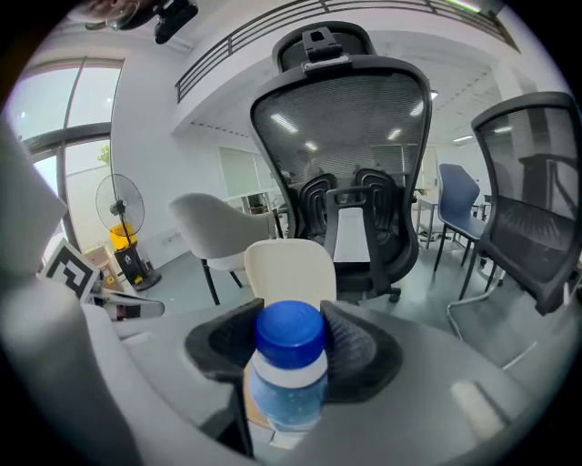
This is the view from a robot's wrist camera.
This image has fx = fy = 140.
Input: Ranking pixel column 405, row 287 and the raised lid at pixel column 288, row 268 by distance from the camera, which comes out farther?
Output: pixel column 405, row 287
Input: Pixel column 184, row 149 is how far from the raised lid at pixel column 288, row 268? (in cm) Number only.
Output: 345.9
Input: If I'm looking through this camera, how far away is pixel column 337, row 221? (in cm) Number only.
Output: 36.0
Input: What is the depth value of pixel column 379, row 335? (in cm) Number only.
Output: 5.2
